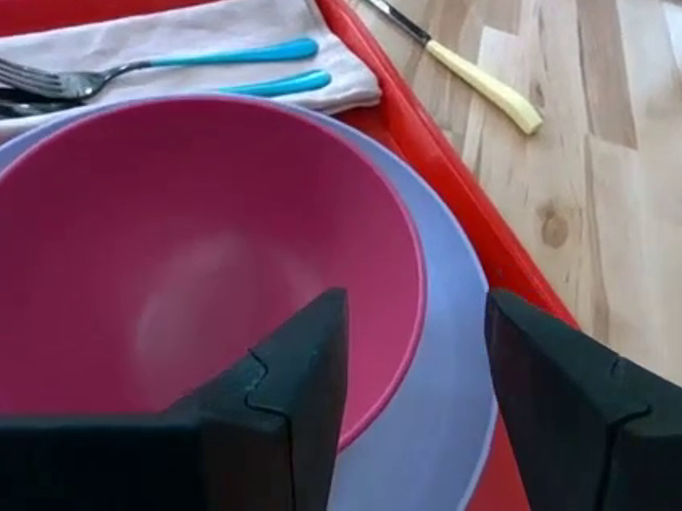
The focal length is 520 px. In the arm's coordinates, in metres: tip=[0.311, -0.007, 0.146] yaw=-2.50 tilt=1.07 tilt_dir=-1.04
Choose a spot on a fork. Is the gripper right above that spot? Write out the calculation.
Fork: pixel (78, 85)
Spot straight below the gripper: (331, 494)
Gap right in the image ~ -0.169 m
Gap up in the image ~ 0.208 m
Image right, in the arm's axes = (cos(yaw), sin(yaw)) = (cos(-2.50), sin(-2.50)) = (-0.801, -0.598)
Image up, in the arm's axes = (-sin(yaw), cos(yaw)) = (0.598, -0.801)
Move = gap right * image right + gap up * image up = -0.169 * (-0.801, -0.598) + 0.208 * (0.598, -0.801) = (0.260, -0.066) m
New position = tip + move = (0.311, -0.007) + (0.260, -0.066) = (0.571, -0.073) m
Distance to move = sqrt(0.260**2 + (-0.066)**2) = 0.268 m
Lined up (within 0.02 m)? 0.268 >= 0.02, so no
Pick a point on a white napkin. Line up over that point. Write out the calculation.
White napkin: pixel (267, 18)
Spot straight below the gripper: (331, 494)
Gap right in the image ~ -0.070 m
Gap up in the image ~ 0.303 m
Image right, in the arm's axes = (cos(yaw), sin(yaw)) = (cos(-2.50), sin(-2.50)) = (-0.801, -0.598)
Image up, in the arm's axes = (-sin(yaw), cos(yaw)) = (0.598, -0.801)
Move = gap right * image right + gap up * image up = -0.070 * (-0.801, -0.598) + 0.303 * (0.598, -0.801) = (0.237, -0.201) m
New position = tip + move = (0.311, -0.007) + (0.237, -0.201) = (0.548, -0.208) m
Distance to move = sqrt(0.237**2 + (-0.201)**2) = 0.311 m
Lined up to begin with (within 0.02 m)? 0.311 >= 0.02, so no
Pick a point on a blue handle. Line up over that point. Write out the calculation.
Blue handle: pixel (296, 50)
Spot straight below the gripper: (331, 494)
Gap right in the image ~ -0.045 m
Gap up in the image ~ 0.272 m
Image right, in the arm's axes = (cos(yaw), sin(yaw)) = (cos(-2.50), sin(-2.50)) = (-0.801, -0.598)
Image up, in the arm's axes = (-sin(yaw), cos(yaw)) = (0.598, -0.801)
Move = gap right * image right + gap up * image up = -0.045 * (-0.801, -0.598) + 0.272 * (0.598, -0.801) = (0.199, -0.191) m
New position = tip + move = (0.311, -0.007) + (0.199, -0.191) = (0.510, -0.198) m
Distance to move = sqrt(0.199**2 + (-0.191)**2) = 0.276 m
Lined up to begin with (within 0.02 m)? 0.276 >= 0.02, so no
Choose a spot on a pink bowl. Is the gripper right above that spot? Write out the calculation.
Pink bowl: pixel (182, 216)
Spot straight below the gripper: (331, 494)
Gap right in the image ~ -0.080 m
Gap up in the image ~ 0.100 m
Image right, in the arm's axes = (cos(yaw), sin(yaw)) = (cos(-2.50), sin(-2.50)) = (-0.801, -0.598)
Image up, in the arm's axes = (-sin(yaw), cos(yaw)) = (0.598, -0.801)
Move = gap right * image right + gap up * image up = -0.080 * (-0.801, -0.598) + 0.100 * (0.598, -0.801) = (0.124, -0.032) m
New position = tip + move = (0.311, -0.007) + (0.124, -0.032) = (0.435, -0.039) m
Distance to move = sqrt(0.124**2 + (-0.032)**2) = 0.128 m
Lined up (within 0.02 m)? 0.128 >= 0.02, so no
